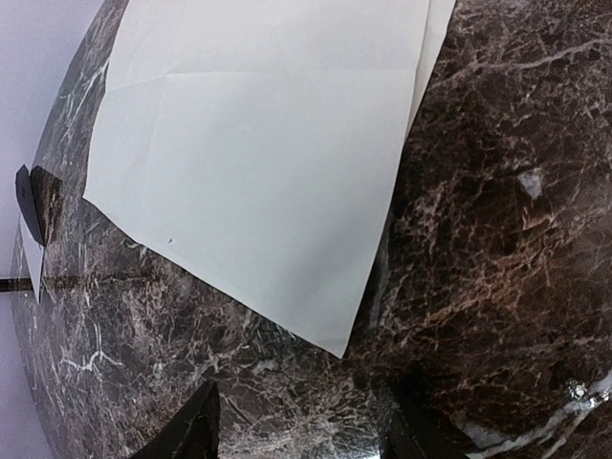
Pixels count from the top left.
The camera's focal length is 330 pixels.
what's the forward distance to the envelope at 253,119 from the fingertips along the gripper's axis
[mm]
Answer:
73 mm along the approach axis.
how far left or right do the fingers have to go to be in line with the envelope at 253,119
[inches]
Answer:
Looks like 0.7 in to the left.
